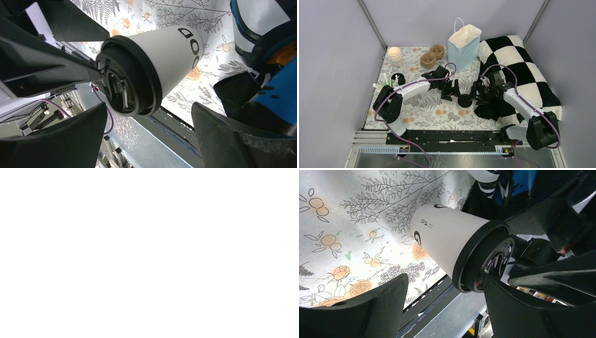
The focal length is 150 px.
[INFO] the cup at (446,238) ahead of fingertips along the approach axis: 3.1 centimeters
